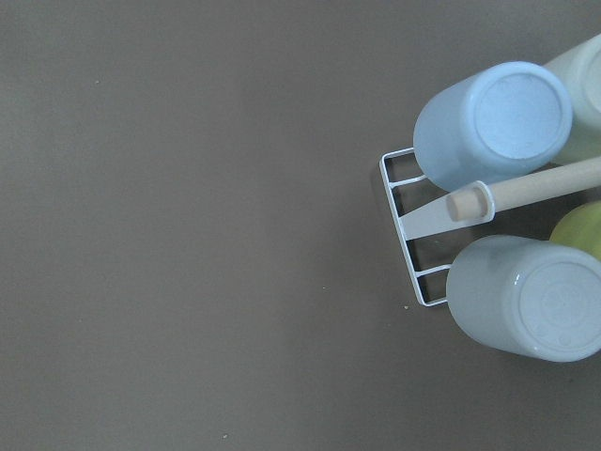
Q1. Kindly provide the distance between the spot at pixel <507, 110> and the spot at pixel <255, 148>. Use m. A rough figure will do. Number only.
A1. 0.22

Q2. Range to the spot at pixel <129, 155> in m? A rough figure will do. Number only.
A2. 0.39

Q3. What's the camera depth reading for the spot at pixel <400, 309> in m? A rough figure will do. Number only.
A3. 0.37

